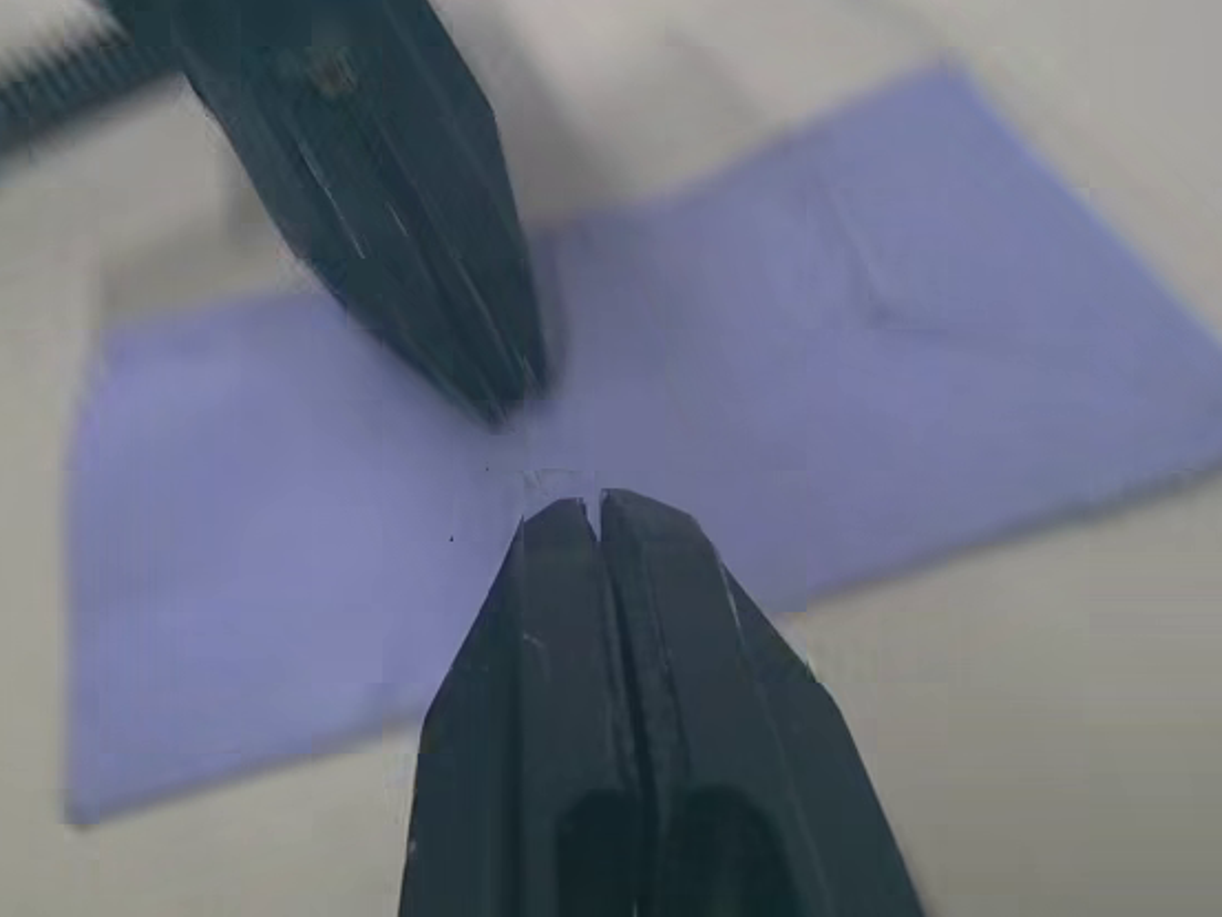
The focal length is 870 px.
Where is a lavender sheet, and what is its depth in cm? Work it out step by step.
Pixel: (873, 352)
Edges: (72, 592), (1129, 254)
Size in pixels = √((1129 − 72)² + (592 − 254)²) = 1110 px
Actual size ≈ 14.8 cm
Depth = focal length × actual size ÷ size in pixels = 870 × 14.8 ÷ 1110 = 11.6 cm
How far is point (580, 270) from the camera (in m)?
0.133
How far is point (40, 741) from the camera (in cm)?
10.7
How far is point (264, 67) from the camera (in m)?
0.113
